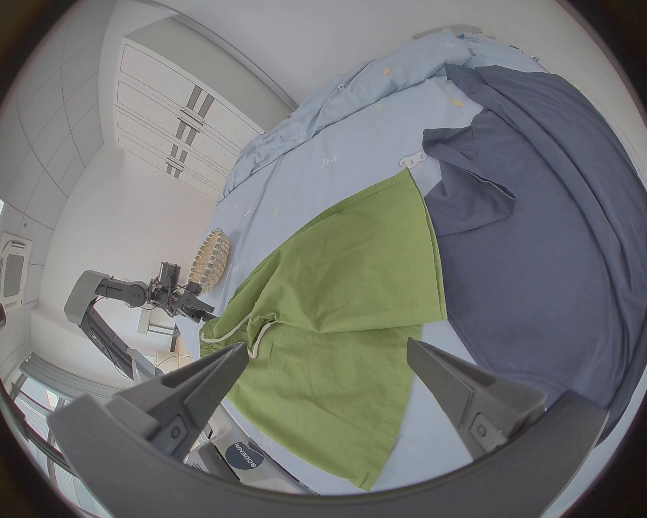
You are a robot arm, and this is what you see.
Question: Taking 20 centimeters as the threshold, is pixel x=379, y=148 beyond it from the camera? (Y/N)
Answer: Y.

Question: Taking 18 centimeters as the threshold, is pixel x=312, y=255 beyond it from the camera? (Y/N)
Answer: Y.

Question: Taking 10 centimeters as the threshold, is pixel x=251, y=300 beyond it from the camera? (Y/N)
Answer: Y.

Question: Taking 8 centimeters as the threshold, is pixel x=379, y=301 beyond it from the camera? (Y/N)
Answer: Y.

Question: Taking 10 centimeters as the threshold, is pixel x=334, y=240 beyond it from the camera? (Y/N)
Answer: Y.

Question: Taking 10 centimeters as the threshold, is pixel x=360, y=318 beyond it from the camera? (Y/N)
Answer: Y.

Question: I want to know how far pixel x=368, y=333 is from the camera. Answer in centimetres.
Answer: 20.3 centimeters.

